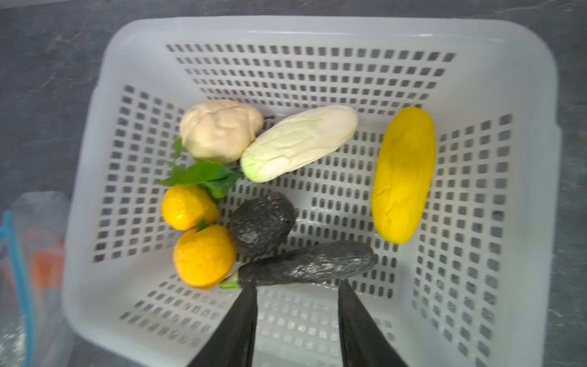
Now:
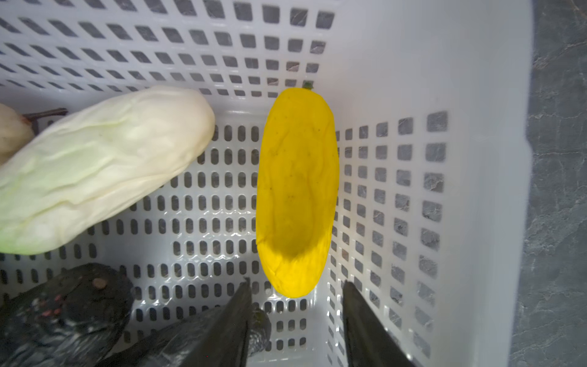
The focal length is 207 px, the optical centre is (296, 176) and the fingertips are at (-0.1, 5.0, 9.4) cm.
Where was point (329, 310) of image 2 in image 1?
[416, 266]
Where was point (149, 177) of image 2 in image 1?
[321, 149]
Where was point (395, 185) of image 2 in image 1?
[478, 160]
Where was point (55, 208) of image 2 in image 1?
[279, 157]
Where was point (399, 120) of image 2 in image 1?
[481, 122]
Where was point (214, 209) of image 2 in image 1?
[341, 180]
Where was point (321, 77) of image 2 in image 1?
[427, 102]
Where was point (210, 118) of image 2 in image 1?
[357, 122]
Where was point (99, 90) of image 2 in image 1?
[297, 106]
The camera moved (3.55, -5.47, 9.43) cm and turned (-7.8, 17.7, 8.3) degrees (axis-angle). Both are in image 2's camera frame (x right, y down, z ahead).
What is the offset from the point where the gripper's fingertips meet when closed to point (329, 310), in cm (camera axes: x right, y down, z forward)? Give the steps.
Match in image 1: (416, 266)
Lens distortion: small
Corrected for the turn = (416, 266) rotated by (7.8, -17.7, -8.3) degrees = (346, 215)
Parallax in y = 215 − 310 = -95 px
Pixels from centre = 215 − 176 = 39 px
Depth = (focal length × move down − pixels from centre × move ahead) ÷ parallax = (207 × (-5.47) − 39 × 9.43) ÷ (-95) = (-1132.29 − 367.77) ÷ (-95) = -1500.06 ÷ (-95) = 15.8 cm
Right of the camera ≈ 2.5 cm
Down from the camera ≈ 9.6 cm
Offset = (right, down, depth) − fingertips = (2.5, 9.6, 15.8) − (-0.1, 5.0, 9.4) = (2.6, 4.6, 6.4) cm
Would closing now pinch that exact spot? no
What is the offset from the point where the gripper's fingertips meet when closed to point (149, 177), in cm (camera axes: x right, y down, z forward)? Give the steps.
Match in image 1: (321, 149)
Lens distortion: small
Corrected for the turn = (321, 149) rotated by (7.8, -17.7, -8.3) degrees = (250, 120)
Parallax in x = 250 − 149 = 101 px
Pixels from centre = 250 − 296 = -46 px
Depth = (focal length × move right − pixels from centre × move ahead) ÷ parallax = (207 × 3.55 − (-46) × 9.43) ÷ 101 = (734.85 − (-433.78)) ÷ 101 = 1168.63 ÷ 101 = 11.6 cm
Right of the camera = (x − centre x) × depth ÷ focal length = (149 − 296) × 11.6 ÷ 207 = -8.2 cm
Down from the camera = (y − centre y) × depth ÷ focal length = (177 − 176) × 11.6 ÷ 207 = 0.1 cm
Offset = (right, down, depth) − fingertips = (-8.2, 0.1, 11.6) − (-0.1, 5.0, 9.4) = (-8.1, -4.9, 2.2) cm
Would closing now pinch that exact spot? no
